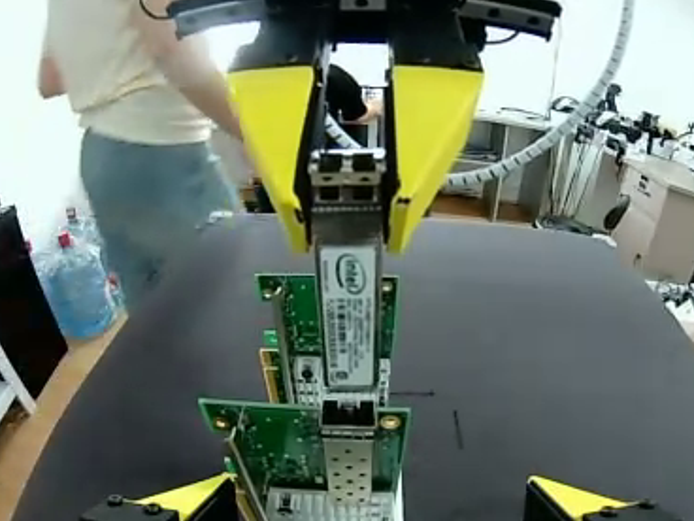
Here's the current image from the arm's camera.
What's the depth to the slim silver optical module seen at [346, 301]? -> The camera is 109 mm from the slim silver optical module seen at [346, 301].
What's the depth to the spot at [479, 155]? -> The camera is 2560 mm from the spot at [479, 155].
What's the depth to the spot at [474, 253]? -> The camera is 524 mm from the spot at [474, 253].
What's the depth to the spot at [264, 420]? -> The camera is 115 mm from the spot at [264, 420].
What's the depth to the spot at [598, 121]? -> The camera is 1729 mm from the spot at [598, 121].
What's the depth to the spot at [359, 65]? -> The camera is 2441 mm from the spot at [359, 65].
